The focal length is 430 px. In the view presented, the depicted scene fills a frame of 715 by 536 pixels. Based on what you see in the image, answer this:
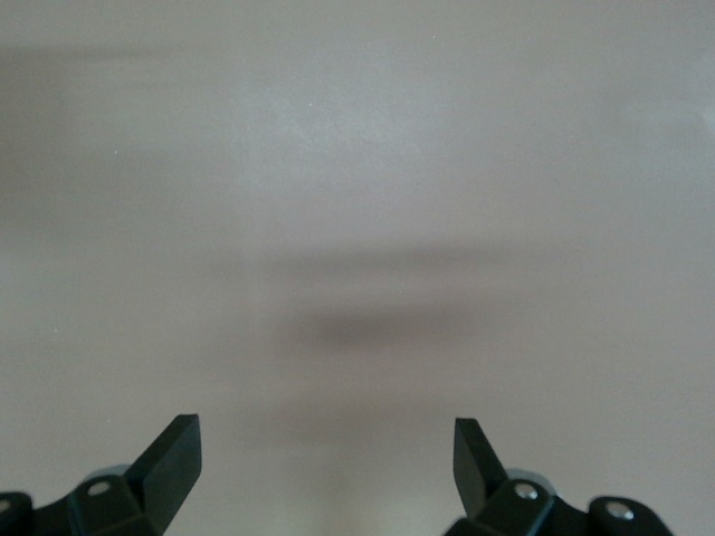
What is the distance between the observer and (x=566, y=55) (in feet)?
1.598

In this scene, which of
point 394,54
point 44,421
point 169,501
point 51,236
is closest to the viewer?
point 169,501

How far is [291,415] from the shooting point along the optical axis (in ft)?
1.892

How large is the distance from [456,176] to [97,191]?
0.432m

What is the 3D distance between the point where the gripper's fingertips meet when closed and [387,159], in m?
0.398

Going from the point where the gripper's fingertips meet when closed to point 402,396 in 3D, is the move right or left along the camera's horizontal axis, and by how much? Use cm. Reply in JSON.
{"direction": "right", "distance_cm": 6.7}

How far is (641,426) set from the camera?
1.896 feet

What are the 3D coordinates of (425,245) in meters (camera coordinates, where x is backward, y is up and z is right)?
(-0.531, 0.030, 0.079)

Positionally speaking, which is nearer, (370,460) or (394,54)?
(394,54)

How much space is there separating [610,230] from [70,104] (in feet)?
2.168

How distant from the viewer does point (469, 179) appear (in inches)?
20.29

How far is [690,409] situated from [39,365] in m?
0.866

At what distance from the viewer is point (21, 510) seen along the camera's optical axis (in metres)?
0.101

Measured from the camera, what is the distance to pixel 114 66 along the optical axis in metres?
0.490

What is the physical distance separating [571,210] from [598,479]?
378 millimetres

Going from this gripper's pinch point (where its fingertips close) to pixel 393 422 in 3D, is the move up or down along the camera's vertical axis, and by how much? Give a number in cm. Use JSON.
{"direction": "down", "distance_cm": 14.5}

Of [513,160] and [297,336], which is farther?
[297,336]

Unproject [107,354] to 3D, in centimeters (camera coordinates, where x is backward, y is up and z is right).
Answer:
(-55.9, -11.1, -32.9)

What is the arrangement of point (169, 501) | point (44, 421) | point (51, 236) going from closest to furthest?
point (169, 501), point (51, 236), point (44, 421)

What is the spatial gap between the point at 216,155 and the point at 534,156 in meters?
0.377

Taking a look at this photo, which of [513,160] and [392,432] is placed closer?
[513,160]

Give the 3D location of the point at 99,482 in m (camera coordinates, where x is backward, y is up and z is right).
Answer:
(-0.110, -0.055, -0.067)

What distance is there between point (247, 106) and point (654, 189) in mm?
494

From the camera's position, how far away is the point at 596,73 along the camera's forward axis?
1.610 ft

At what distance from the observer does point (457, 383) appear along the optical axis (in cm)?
56.7

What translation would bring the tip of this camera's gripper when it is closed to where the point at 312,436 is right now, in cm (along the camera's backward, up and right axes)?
(-41.9, -16.5, -5.4)

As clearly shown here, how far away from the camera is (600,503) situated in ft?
0.323
